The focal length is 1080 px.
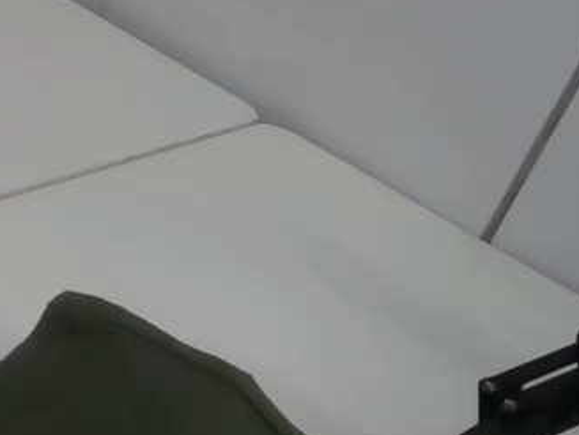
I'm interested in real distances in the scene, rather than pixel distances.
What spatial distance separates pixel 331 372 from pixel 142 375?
5.14 inches

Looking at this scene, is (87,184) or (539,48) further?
(539,48)

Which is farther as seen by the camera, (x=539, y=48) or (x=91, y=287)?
(x=539, y=48)

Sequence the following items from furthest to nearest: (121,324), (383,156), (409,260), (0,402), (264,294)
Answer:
1. (383,156)
2. (409,260)
3. (264,294)
4. (121,324)
5. (0,402)

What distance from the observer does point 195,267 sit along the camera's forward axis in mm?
593

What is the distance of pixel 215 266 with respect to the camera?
1.987 ft

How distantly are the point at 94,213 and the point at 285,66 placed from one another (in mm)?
325

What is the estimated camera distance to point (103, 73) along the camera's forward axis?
31.65 inches

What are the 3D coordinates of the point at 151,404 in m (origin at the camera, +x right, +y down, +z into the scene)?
(-0.056, 0.077, 0.439)

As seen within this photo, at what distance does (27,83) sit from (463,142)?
0.332 metres

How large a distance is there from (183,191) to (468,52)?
27.0 centimetres

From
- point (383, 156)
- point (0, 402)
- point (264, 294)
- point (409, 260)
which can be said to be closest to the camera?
point (0, 402)

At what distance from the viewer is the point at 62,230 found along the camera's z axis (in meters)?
0.565

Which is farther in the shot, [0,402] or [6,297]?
[6,297]

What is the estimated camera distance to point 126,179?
657mm

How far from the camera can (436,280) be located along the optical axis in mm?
729

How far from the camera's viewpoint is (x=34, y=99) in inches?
27.62

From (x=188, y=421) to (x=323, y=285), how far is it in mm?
222

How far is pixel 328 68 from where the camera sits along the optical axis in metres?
0.868

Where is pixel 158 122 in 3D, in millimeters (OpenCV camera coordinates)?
(-93, -68, 765)

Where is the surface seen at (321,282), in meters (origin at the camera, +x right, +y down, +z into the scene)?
(0.019, 0.039, 0.647)

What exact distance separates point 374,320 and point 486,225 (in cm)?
24.2

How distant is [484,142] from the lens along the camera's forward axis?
0.831 meters
